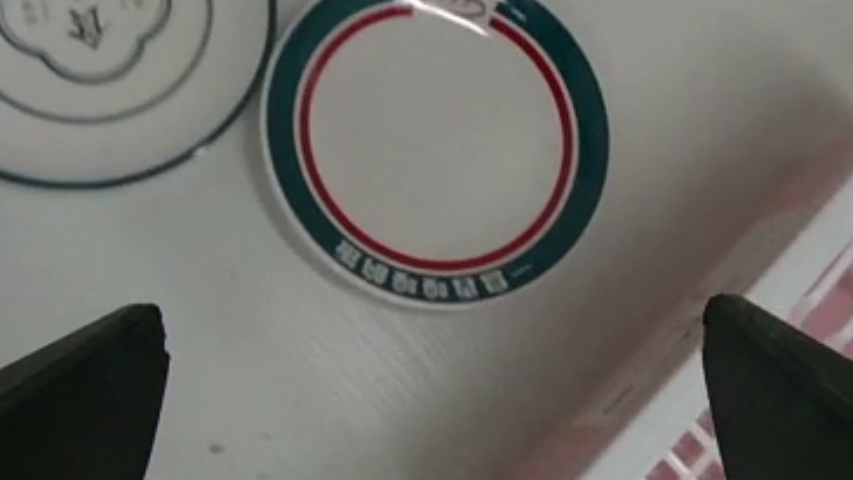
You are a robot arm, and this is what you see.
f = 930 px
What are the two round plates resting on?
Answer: A white surface
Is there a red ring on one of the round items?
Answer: Yes, one of them has a red ring inside its wide dark green band.
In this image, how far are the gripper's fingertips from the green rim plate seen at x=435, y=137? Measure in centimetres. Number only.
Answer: 32.5
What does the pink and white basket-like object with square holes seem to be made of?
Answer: Plastic
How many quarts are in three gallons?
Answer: 12 quarts
